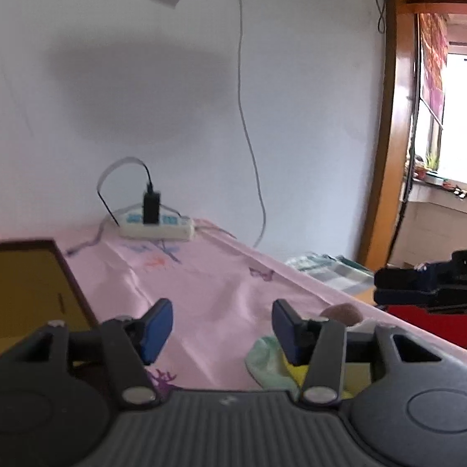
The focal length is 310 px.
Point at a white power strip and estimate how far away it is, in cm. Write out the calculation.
Location: (171, 228)
Endpoints: (119, 225), (194, 228)
Size in pixels = √((194 − 119)² + (228 − 225)²) = 75 px
Physical size ≈ 16.6 cm
Depth = focal length × physical size / size in pixels = 310 × 16.6 / 75 = 68.6 cm
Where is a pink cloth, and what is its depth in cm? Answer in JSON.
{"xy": [222, 286], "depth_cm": 47.5}
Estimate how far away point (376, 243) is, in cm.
150.8
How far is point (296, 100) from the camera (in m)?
0.963
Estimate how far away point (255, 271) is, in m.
0.550
